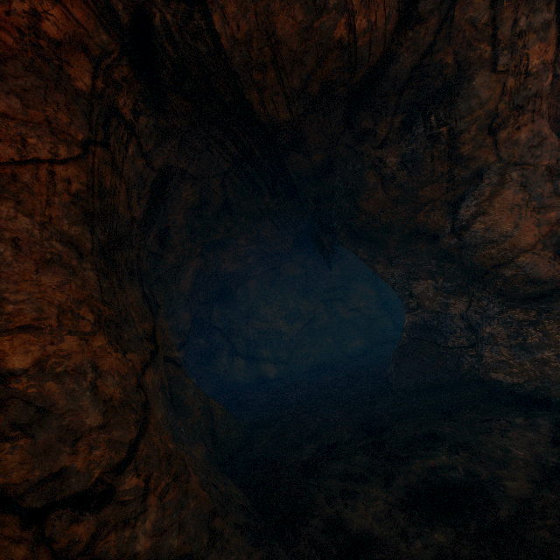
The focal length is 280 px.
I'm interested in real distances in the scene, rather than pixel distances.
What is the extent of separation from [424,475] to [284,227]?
278 inches

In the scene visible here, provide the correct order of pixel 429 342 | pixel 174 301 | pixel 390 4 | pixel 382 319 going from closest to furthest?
pixel 390 4 → pixel 429 342 → pixel 174 301 → pixel 382 319

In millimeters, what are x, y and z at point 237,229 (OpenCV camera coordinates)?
(-1132, -1342, 7469)

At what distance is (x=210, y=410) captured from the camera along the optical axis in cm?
500

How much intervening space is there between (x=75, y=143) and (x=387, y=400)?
5845 mm

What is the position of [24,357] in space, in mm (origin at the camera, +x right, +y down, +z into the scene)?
(-1663, 505, 1825)

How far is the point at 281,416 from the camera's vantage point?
574cm

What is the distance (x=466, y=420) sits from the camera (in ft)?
11.5

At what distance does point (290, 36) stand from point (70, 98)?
2.13 m

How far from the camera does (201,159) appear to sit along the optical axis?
4.77 meters

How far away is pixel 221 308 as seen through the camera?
1068 cm

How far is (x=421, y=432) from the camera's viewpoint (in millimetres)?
3383

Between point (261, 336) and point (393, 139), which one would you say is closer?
point (393, 139)

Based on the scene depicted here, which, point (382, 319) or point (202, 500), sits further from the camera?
point (382, 319)

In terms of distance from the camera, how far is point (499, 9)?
10.1ft

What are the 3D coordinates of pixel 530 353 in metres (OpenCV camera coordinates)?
(3.47, 1.02, 3.88)

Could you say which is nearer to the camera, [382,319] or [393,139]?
[393,139]

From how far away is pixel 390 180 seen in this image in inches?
183

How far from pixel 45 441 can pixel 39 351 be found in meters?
0.56

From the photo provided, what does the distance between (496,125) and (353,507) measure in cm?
476

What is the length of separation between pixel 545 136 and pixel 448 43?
6.01 ft

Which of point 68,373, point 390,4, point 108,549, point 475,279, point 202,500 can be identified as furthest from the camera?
point 475,279

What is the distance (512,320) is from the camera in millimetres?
4250
